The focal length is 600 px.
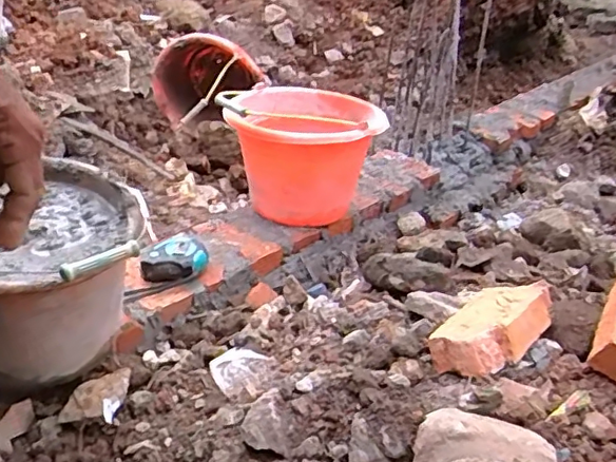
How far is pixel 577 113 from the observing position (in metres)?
1.75

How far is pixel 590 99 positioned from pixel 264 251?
129.4 cm

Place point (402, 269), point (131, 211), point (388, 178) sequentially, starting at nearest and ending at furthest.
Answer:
1. point (131, 211)
2. point (402, 269)
3. point (388, 178)

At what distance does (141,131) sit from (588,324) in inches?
49.67

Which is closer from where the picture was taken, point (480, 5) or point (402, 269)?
point (402, 269)

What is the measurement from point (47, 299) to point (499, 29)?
2.01 metres

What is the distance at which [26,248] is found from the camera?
0.71 m

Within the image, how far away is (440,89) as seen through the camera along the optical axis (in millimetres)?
1544

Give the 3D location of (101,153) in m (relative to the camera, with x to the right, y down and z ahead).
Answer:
(-0.454, -0.171, 1.326)

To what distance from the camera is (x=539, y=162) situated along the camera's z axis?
5.466ft

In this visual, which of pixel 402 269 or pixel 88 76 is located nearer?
pixel 402 269

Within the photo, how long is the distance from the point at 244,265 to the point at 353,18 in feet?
5.02

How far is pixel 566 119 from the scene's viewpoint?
180.2 cm

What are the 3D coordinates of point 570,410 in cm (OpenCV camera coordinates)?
(22.8, 15.6, 51.7)

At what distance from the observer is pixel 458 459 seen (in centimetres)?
46.1

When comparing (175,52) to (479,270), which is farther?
(175,52)

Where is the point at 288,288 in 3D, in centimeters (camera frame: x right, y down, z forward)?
(-2.9, 8.7, 90.7)

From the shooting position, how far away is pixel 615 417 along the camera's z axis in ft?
1.70

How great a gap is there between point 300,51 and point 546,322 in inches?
65.86

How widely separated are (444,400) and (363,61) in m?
1.74

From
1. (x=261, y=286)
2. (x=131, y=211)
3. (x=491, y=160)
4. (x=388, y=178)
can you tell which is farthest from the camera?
(x=491, y=160)

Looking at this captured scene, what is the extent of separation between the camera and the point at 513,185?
161.9 centimetres

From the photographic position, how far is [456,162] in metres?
1.52
